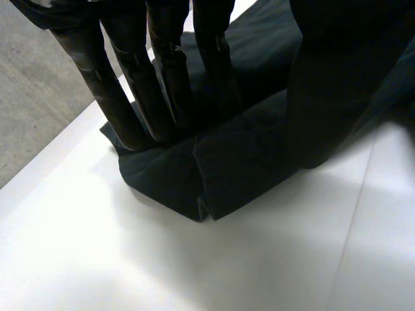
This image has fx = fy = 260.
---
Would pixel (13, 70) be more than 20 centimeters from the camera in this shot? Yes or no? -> yes
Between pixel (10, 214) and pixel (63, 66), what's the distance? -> 32.4 centimeters
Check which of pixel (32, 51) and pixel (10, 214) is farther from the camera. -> pixel (32, 51)
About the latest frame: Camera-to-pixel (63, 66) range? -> 50.8 centimeters
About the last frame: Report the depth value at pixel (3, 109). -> 44.6 centimeters
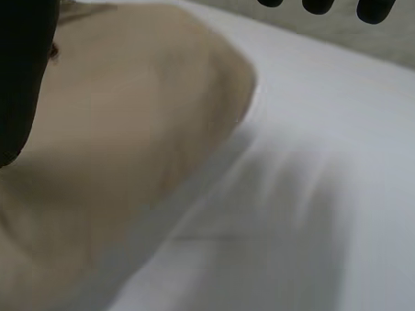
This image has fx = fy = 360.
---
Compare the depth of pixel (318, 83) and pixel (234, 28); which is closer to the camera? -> pixel (318, 83)
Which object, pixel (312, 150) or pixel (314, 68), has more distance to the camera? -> pixel (314, 68)
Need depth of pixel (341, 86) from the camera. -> 42.4 centimeters
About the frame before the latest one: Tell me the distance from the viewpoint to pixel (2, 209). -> 34.3 centimeters
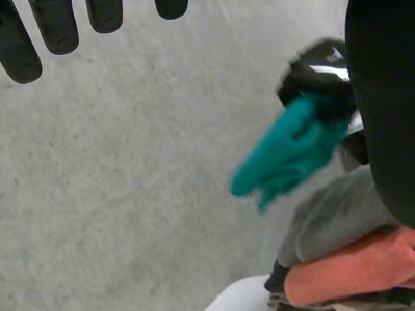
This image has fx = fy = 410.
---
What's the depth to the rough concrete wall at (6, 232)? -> 61.1 centimeters
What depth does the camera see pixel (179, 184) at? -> 94.1 centimeters
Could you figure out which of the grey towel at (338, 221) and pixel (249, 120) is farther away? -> pixel (249, 120)
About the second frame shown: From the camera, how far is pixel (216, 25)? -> 56.1 centimeters
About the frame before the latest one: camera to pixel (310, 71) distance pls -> 44.6 centimeters
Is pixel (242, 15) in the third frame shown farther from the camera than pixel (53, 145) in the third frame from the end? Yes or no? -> yes
